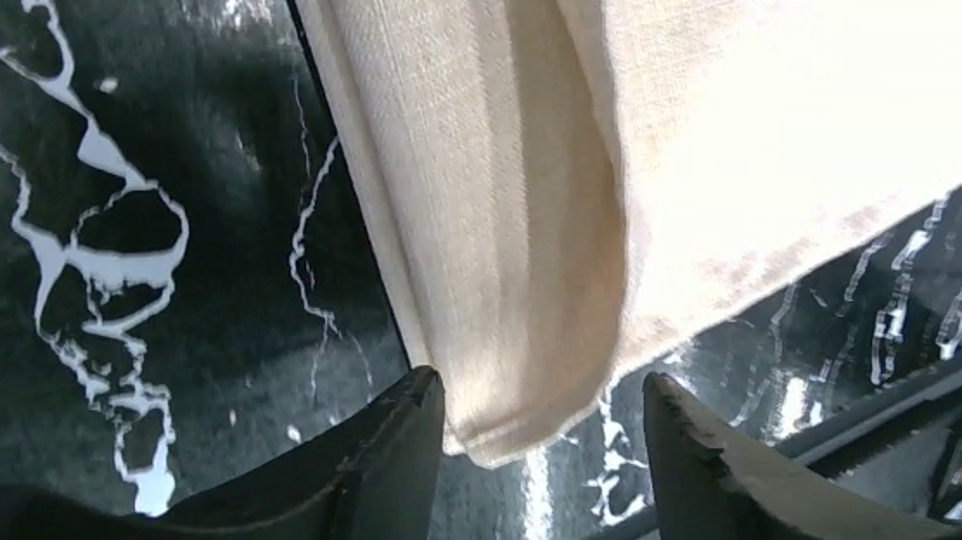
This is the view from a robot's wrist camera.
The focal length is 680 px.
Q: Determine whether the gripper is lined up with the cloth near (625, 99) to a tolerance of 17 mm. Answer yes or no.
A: no
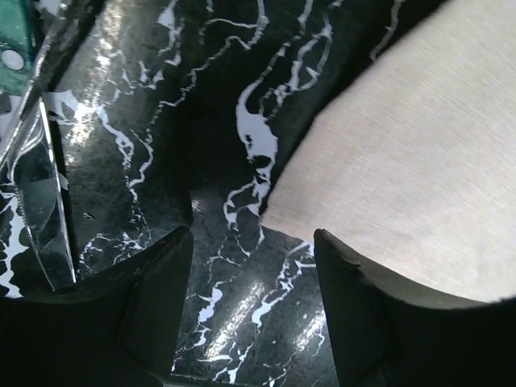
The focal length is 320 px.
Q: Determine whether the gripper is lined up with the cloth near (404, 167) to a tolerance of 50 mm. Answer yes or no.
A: no
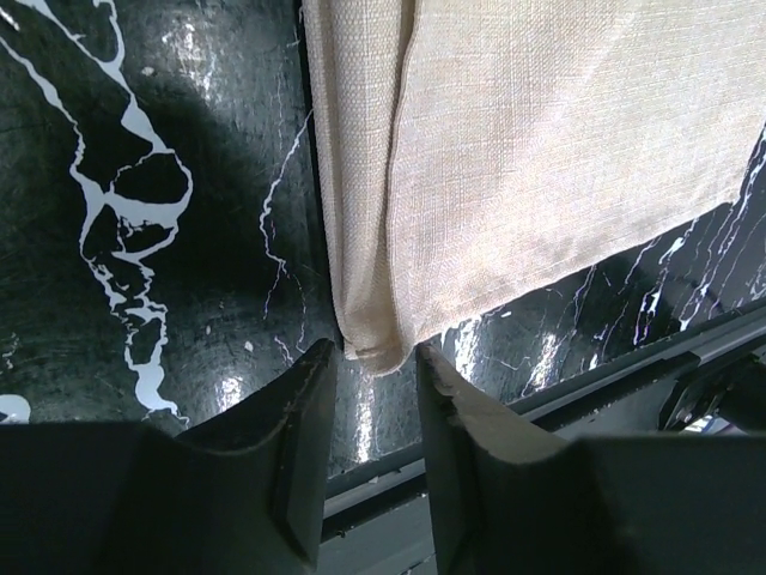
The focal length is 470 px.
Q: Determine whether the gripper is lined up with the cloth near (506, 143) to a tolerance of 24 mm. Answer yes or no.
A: no
